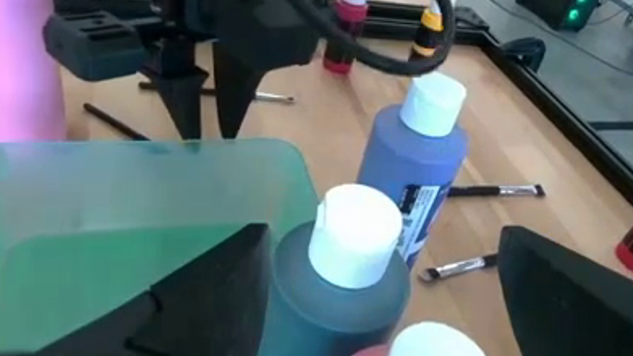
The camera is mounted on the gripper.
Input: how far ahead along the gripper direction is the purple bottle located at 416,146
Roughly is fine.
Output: around 15 cm
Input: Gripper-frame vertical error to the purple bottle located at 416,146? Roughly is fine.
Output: down by 3 cm
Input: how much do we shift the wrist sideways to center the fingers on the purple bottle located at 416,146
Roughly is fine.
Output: right by 3 cm
